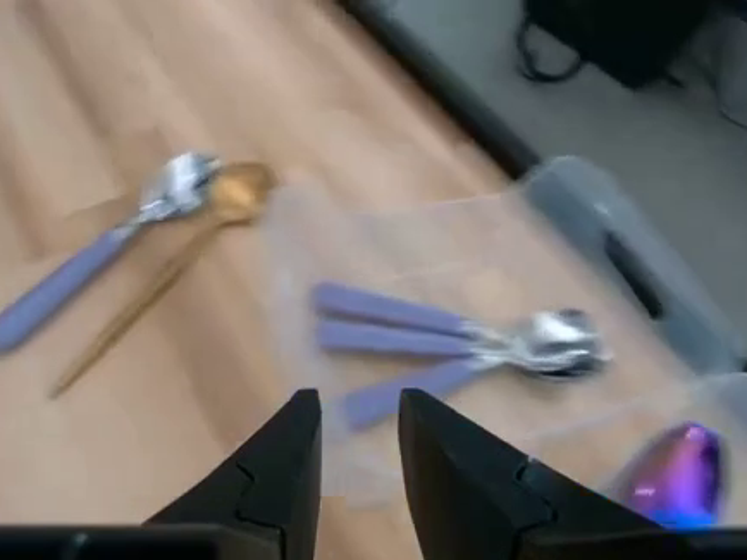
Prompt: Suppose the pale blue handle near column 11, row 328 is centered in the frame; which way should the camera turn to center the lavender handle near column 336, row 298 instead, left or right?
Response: right

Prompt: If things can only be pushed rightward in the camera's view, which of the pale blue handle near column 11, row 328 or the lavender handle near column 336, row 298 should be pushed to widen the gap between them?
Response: the lavender handle

